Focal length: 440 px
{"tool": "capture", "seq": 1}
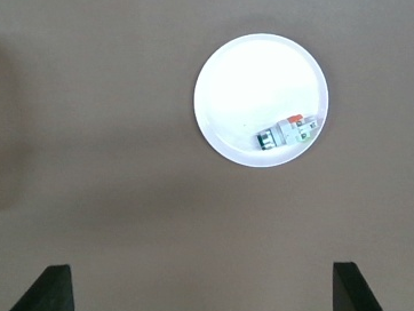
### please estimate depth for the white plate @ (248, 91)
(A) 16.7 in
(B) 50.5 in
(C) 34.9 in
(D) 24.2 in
(D) 24.2 in

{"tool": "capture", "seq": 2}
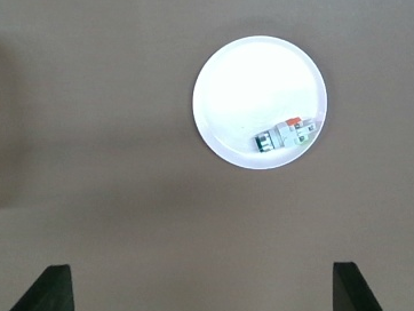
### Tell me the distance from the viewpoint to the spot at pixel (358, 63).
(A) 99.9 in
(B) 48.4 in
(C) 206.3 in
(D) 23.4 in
(D) 23.4 in

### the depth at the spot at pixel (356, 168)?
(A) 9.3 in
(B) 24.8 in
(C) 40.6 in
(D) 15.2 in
(B) 24.8 in

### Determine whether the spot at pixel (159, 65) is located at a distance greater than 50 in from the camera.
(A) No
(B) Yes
(A) No

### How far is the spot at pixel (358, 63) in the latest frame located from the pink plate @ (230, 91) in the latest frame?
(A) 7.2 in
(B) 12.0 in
(A) 7.2 in

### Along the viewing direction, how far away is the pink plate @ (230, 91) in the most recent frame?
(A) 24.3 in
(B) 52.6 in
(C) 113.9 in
(A) 24.3 in

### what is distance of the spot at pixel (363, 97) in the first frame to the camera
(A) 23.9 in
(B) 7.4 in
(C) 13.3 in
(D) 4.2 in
(A) 23.9 in

